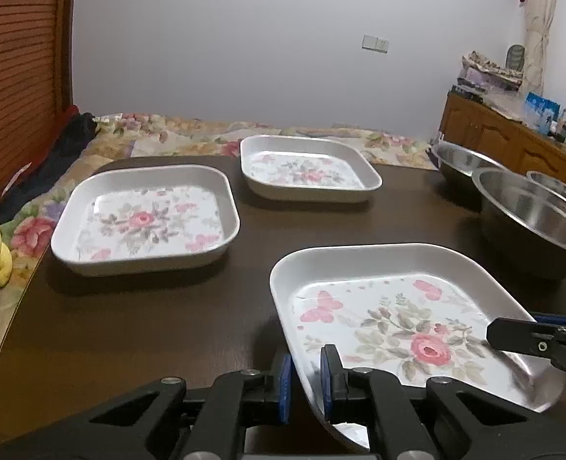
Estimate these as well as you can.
> From the camera, how far is the spot at (x=170, y=153)?
Around 1156 millimeters.
> Quick check: how far is the spot at (x=303, y=345) from the spot at (x=54, y=371)?
Around 148 millimeters.
> Depth estimate for the spot at (x=204, y=139), please.
Around 1307 millimeters.
> How far away from the viewer does the spot at (x=303, y=345) sit?
Around 173 millimeters.
> How far is the spot at (x=361, y=376) from me, looking through this camera?
Around 100 millimeters.
> Need depth of the spot at (x=54, y=371) from the camera.
Around 170 millimeters.
> what depth is the spot at (x=123, y=319) at
Around 212 millimeters.
